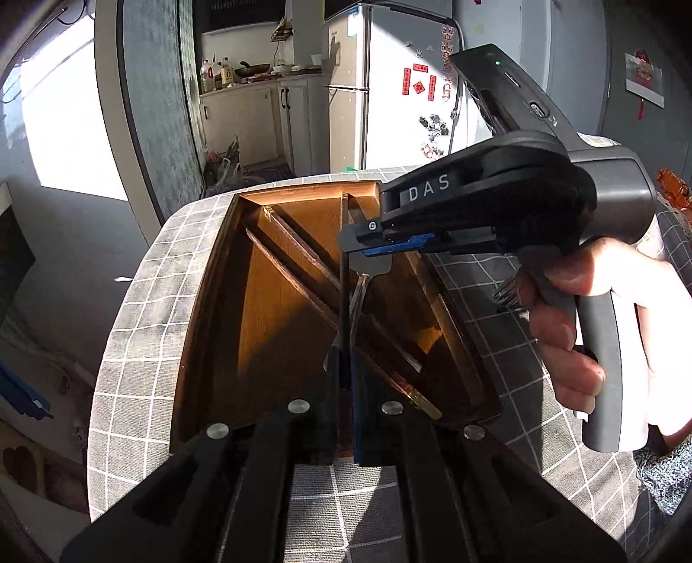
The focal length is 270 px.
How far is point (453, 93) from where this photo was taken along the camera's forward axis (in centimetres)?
71.2

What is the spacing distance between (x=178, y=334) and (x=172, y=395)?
0.172 feet

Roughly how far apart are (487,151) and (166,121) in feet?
4.076

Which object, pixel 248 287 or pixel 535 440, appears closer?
pixel 535 440

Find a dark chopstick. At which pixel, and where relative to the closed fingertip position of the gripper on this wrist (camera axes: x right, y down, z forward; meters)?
[343, 303], offset (0.000, -0.024, 0.035)

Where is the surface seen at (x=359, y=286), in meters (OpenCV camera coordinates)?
(0.011, -0.001, 0.191)

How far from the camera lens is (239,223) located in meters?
0.260

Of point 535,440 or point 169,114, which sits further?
point 169,114

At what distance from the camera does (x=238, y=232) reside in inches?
9.89

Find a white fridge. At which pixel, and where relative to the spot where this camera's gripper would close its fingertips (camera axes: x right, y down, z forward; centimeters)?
[372,108], offset (9.2, -59.7, 56.8)

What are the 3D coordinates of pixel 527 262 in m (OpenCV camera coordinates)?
(0.082, -0.011, 0.098)

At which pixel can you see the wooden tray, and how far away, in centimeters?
(208,281), 18.2 centimeters

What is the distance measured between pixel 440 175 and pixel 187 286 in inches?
8.87

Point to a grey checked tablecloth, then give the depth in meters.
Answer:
[142, 303], 0.202 meters

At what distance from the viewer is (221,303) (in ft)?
0.614

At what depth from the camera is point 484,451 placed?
0.190ft

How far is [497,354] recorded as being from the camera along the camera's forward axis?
0.167m

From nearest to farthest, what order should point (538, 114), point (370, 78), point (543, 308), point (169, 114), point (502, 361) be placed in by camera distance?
point (538, 114) < point (543, 308) < point (502, 361) < point (370, 78) < point (169, 114)

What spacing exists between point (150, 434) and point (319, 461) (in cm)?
13.9

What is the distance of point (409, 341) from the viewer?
0.166 meters

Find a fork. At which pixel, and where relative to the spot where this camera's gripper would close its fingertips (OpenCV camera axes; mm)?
[506,294], offset (146, -28, 76)

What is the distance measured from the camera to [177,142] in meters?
0.934
